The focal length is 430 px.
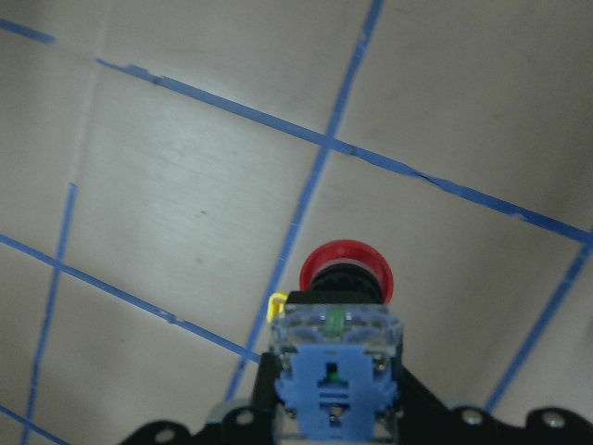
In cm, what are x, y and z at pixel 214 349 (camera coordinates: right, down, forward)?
(-9.2, 13.9, 47.3)

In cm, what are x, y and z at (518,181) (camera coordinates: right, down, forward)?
(18.4, -3.5, 36.1)

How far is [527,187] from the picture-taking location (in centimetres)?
36.0

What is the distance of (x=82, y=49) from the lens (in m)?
0.43

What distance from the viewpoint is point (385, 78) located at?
369mm

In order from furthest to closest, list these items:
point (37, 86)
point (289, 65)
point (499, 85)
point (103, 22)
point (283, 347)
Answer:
1. point (37, 86)
2. point (103, 22)
3. point (289, 65)
4. point (499, 85)
5. point (283, 347)

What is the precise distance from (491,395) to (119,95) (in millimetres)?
466

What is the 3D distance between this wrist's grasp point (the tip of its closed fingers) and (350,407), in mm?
33

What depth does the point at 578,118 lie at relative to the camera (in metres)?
0.34

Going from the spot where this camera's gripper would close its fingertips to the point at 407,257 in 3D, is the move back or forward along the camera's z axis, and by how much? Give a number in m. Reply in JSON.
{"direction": "forward", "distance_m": 0.238}

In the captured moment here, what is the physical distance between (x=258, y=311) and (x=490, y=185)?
25.3cm

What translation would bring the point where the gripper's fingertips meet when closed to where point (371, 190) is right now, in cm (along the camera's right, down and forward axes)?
(5.4, -8.7, 23.2)

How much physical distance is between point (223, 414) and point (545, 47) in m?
0.36

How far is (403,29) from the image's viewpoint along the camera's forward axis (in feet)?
1.17

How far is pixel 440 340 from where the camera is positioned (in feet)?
1.34

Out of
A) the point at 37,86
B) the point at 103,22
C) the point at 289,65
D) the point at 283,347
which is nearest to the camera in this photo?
the point at 283,347

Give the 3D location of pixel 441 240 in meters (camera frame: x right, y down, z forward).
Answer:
(0.128, 0.016, 0.387)

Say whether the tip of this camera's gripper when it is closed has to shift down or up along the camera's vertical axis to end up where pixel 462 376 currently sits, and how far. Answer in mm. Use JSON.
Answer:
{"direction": "down", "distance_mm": 89}

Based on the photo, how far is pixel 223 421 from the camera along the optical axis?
0.366ft

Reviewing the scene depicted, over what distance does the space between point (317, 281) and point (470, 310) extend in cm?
25.8

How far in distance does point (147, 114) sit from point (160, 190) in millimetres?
77

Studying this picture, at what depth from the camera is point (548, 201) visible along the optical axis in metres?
0.36

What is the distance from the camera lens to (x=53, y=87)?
0.45m

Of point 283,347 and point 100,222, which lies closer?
point 283,347

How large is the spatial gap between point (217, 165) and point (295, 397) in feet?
1.07

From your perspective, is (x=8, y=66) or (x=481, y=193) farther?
(x=8, y=66)

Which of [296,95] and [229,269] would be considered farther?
[229,269]
